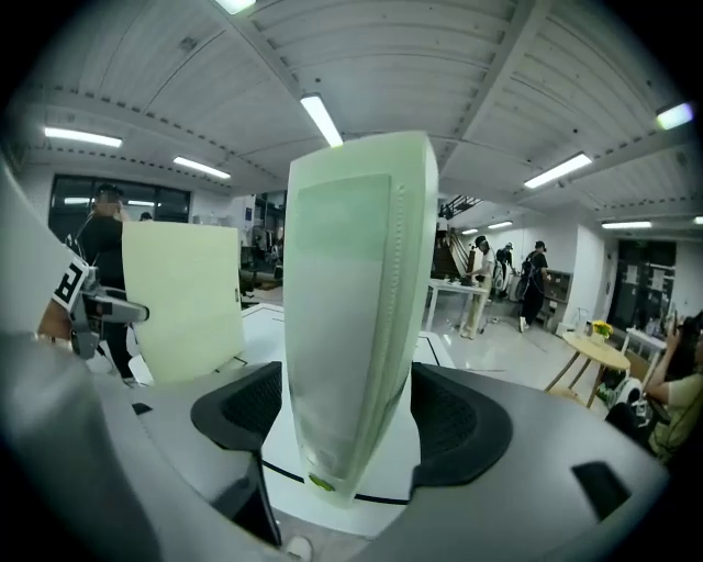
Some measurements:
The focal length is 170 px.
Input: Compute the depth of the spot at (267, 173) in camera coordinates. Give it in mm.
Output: 3299 mm
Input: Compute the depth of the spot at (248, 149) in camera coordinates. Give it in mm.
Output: 2250 mm
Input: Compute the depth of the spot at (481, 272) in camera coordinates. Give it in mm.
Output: 2100 mm
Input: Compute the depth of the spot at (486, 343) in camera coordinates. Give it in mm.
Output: 1989 mm
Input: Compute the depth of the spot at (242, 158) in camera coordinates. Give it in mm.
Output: 2501 mm
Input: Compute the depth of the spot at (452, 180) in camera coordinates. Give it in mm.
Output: 2895 mm
